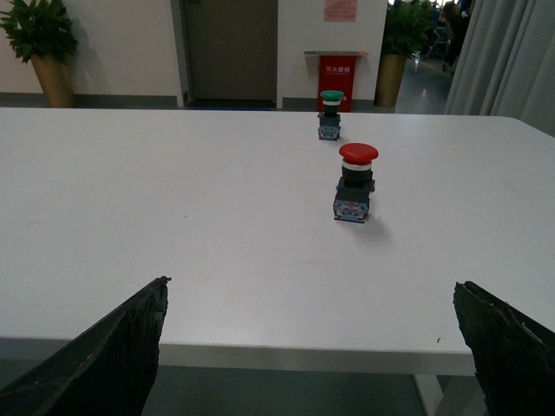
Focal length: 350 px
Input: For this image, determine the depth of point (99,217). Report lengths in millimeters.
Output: 374 millimeters.
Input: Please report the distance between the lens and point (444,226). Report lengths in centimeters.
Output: Looks like 36.2 centimeters.
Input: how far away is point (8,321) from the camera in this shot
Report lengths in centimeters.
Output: I'd estimate 25.3 centimeters.
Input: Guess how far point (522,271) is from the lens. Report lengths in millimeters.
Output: About 304 millimeters.
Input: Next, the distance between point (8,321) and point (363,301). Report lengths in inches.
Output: Straight line: 10.6 inches.
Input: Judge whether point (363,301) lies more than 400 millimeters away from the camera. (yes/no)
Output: no
